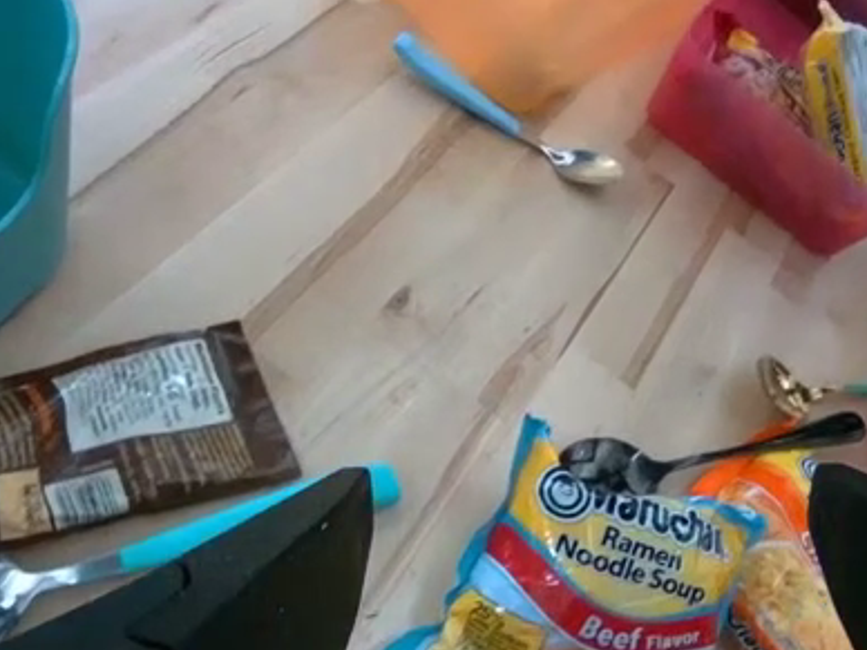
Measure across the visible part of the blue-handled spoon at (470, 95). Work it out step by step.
True span: about 14.9 cm
Edge pixels: (393, 48), (610, 181)
Span in pixels = sqrt((610 - 393)^2 + (181 - 48)^2) = 255 px
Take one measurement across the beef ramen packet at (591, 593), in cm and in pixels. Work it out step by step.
True span: about 10.9 cm
Edge pixels: (468, 547), (715, 640)
Span in pixels = sqrt((715 - 468)^2 + (640 - 547)^2) = 264 px
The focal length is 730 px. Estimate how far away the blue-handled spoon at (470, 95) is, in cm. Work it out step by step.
Depth = focal length * true span / span in pixels = 730 * 14.9 / 255 = 42.7 cm
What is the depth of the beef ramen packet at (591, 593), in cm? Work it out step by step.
Depth = focal length * true span / span in pixels = 730 * 10.9 / 264 = 30.1 cm
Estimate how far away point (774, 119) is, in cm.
44.5
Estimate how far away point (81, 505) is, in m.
0.260
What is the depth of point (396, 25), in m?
0.444
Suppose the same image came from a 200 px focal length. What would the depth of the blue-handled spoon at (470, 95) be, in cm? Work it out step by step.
Depth = focal length * true span / span in pixels = 200 * 14.9 / 255 = 11.7 cm
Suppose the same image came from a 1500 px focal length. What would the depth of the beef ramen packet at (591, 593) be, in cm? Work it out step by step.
Depth = focal length * true span / span in pixels = 1500 * 10.9 / 264 = 61.9 cm
